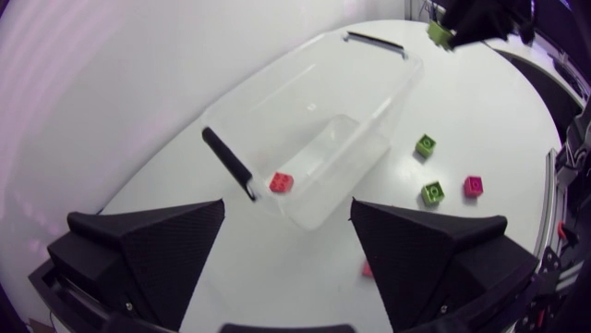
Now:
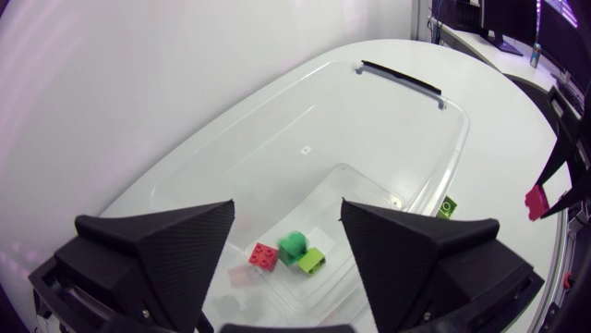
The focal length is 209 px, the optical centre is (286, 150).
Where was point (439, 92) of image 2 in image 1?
[402, 48]
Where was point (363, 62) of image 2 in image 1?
[348, 32]
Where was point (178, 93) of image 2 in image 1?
[202, 69]
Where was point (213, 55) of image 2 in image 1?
[231, 36]
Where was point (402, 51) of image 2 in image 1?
[395, 29]
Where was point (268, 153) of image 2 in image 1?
[283, 96]
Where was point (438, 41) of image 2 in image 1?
[434, 21]
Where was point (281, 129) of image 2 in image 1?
[291, 80]
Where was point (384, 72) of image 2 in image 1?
[363, 38]
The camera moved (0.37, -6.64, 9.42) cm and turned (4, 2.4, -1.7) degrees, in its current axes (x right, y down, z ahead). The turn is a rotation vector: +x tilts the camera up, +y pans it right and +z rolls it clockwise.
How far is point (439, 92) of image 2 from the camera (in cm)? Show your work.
In image 1: (402, 48)
Lens distortion: too large to triangulate
Depth by eye ≈ 17.2 cm
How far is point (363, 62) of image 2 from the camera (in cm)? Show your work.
In image 1: (348, 32)
Lens distortion: too large to triangulate
Depth by eye ≈ 22.7 cm
